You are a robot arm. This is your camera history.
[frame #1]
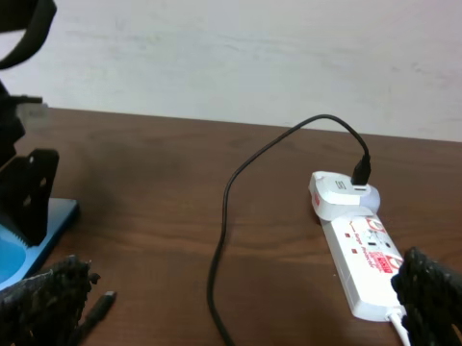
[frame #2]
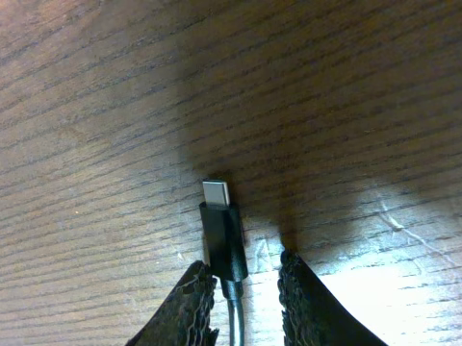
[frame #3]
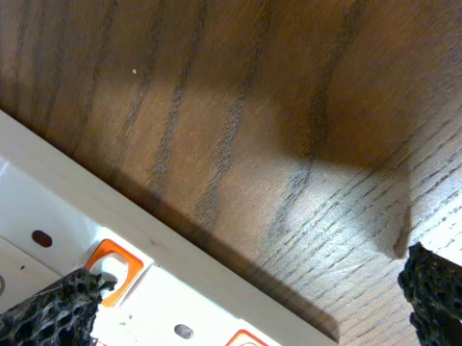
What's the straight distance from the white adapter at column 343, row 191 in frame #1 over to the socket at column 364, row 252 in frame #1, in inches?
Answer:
3.0 in
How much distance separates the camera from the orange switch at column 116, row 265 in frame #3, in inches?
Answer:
3.9 in
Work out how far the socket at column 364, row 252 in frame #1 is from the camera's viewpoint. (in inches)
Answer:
11.8 in
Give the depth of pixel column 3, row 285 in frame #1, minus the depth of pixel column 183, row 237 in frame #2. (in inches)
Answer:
6.4 in
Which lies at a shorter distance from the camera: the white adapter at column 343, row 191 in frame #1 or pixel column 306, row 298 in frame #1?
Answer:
pixel column 306, row 298 in frame #1
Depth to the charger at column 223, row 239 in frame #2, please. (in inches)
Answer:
3.5 in
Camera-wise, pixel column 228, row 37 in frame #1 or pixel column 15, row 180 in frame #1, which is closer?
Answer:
pixel column 15, row 180 in frame #1
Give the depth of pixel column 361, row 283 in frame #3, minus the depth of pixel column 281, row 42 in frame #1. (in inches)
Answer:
-16.5 in
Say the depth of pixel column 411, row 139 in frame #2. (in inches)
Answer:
2.9 in
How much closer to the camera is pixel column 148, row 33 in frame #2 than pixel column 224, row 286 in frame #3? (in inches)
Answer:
1.2 in
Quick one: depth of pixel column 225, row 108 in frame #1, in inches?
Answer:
23.2 in
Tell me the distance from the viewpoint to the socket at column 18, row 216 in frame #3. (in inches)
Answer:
3.8 in
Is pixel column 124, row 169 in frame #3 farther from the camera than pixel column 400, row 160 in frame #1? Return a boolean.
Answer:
false
